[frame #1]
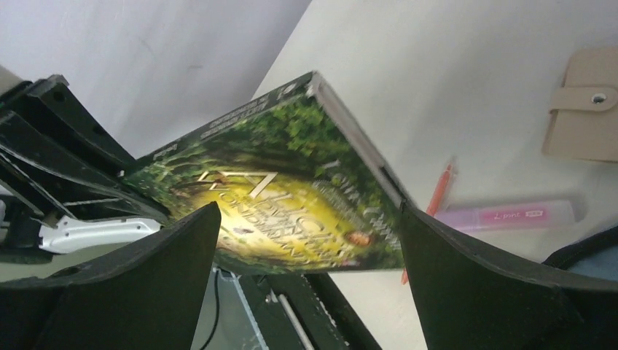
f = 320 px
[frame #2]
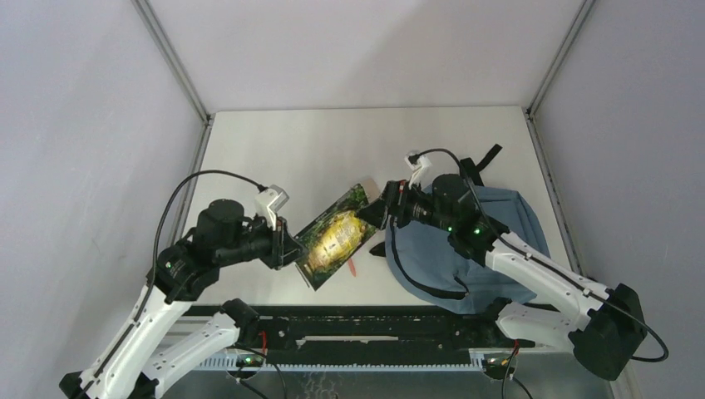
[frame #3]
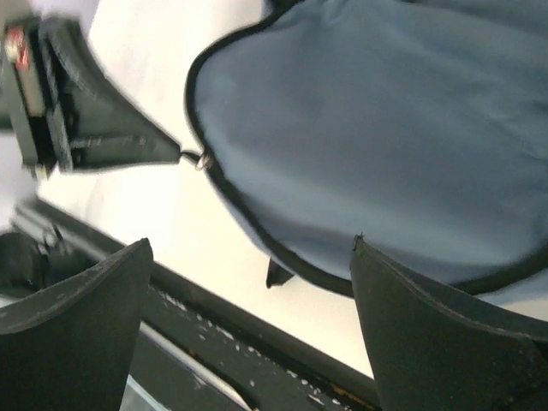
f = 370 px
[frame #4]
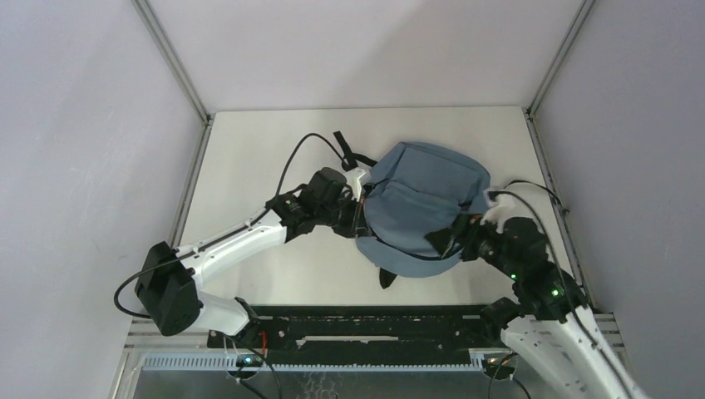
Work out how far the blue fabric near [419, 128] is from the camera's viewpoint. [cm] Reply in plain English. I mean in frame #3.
The camera sees the blue fabric near [419, 128] at a depth of 26.3 cm.

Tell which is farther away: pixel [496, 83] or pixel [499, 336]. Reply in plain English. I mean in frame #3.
Of pixel [496, 83] and pixel [499, 336], the one farther from the camera is pixel [496, 83].

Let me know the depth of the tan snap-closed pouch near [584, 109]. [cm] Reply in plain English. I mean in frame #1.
The tan snap-closed pouch near [584, 109] lies at roughly 27.1 cm from the camera.

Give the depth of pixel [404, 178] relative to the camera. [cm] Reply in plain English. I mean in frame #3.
As far as I can tell, pixel [404, 178] is 25.3 cm from the camera.

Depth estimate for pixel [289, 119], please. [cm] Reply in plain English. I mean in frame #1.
The distance between the lens and pixel [289, 119] is 13.7 cm.

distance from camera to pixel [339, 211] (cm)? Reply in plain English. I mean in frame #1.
Measured from the camera, pixel [339, 211] is 18.3 cm away.

